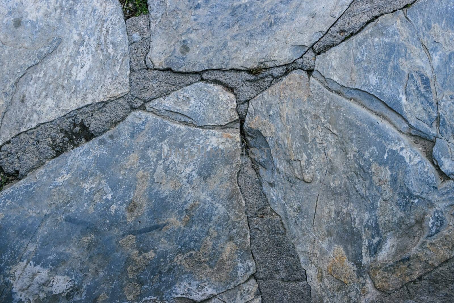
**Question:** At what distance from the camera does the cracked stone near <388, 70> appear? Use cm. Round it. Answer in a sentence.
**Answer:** The depth of the cracked stone near <388, 70> is 62 centimetres.

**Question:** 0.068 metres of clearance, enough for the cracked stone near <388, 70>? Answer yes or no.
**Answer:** no

